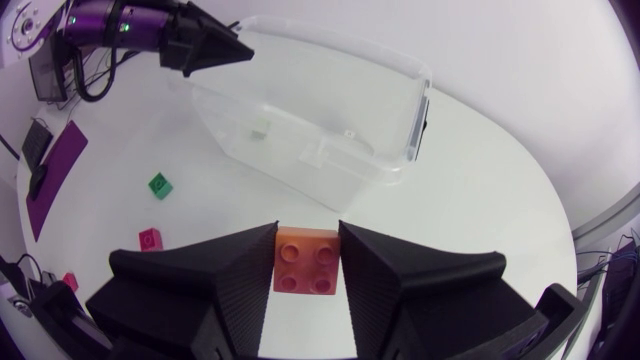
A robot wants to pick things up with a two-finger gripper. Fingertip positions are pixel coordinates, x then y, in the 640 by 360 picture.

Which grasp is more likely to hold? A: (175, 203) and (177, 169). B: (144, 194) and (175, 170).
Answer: B

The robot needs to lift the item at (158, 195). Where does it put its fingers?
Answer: [[147, 202], [177, 173]]

